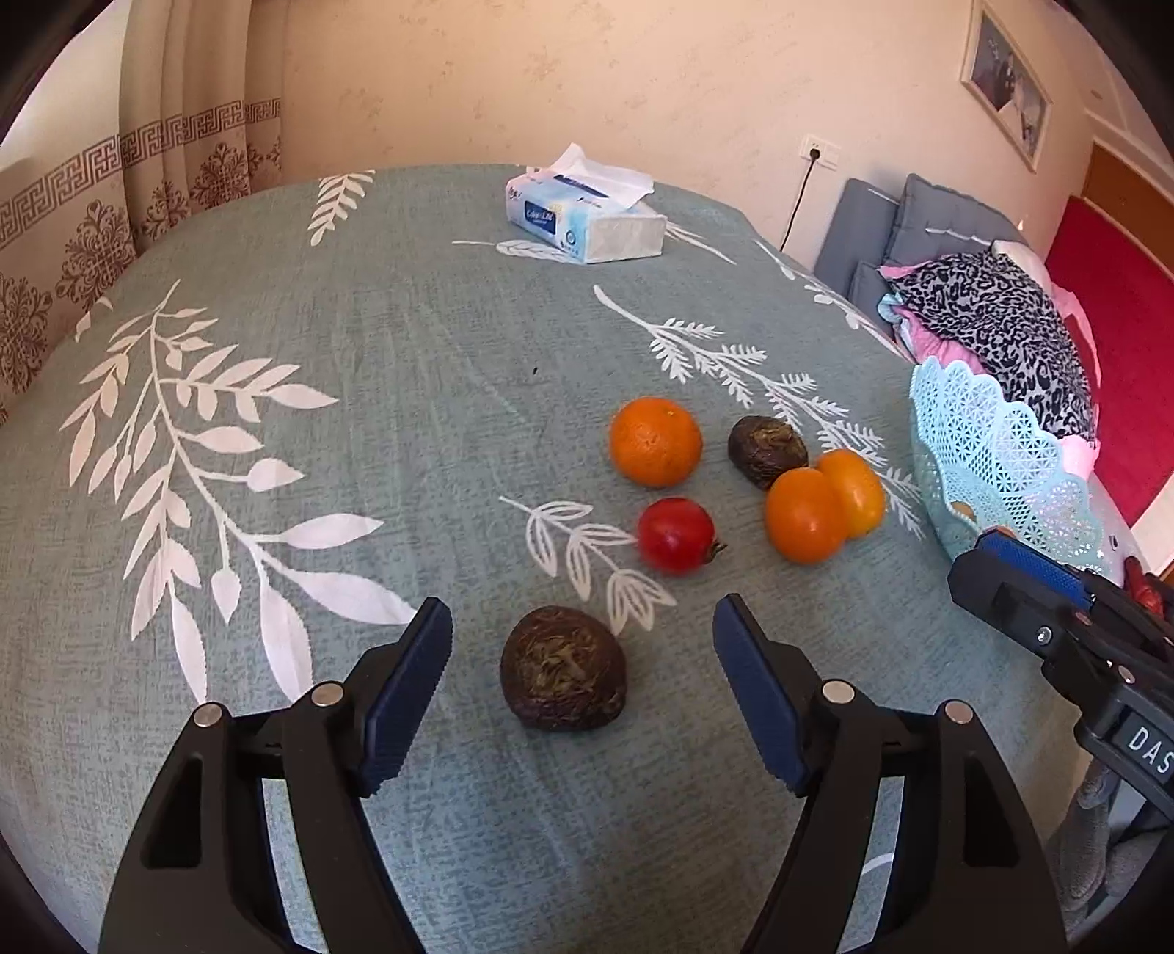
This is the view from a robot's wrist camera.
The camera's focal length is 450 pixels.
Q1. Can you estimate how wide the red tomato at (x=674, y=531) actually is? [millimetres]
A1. 29

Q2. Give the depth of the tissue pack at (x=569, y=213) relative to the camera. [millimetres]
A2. 307

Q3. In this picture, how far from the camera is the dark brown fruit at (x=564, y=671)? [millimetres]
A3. 119

